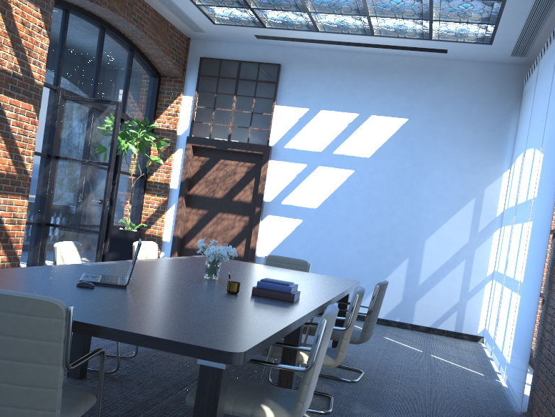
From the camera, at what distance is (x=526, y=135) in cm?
787

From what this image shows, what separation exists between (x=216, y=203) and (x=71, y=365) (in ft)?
25.2

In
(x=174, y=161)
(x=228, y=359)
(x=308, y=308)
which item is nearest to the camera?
(x=228, y=359)

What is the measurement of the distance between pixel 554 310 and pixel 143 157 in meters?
7.04

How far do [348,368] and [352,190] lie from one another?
4.01 metres

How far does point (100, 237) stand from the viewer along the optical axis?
762cm

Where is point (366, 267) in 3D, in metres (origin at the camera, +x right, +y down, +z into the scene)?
(1.34, 0.89, 9.49)

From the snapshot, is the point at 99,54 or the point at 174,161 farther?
the point at 174,161

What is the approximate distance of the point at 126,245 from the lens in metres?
8.71

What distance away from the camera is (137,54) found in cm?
956

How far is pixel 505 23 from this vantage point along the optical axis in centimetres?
758

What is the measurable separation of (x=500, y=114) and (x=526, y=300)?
13.2 ft

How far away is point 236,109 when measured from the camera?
395 inches

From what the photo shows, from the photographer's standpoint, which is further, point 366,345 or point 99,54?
point 99,54

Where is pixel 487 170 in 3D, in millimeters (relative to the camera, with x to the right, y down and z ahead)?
(3018, -540, 9165)

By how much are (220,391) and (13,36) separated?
4.98 meters

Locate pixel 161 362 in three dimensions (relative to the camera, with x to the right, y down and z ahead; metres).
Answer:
(-0.98, 1.30, 5.28)

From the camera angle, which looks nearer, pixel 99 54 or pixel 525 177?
pixel 525 177

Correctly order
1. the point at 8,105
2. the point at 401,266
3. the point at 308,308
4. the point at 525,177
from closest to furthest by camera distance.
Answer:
the point at 308,308 < the point at 8,105 < the point at 525,177 < the point at 401,266

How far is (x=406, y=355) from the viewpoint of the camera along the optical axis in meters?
7.22

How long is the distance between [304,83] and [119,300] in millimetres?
7118

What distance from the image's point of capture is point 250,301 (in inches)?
155

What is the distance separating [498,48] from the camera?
857cm
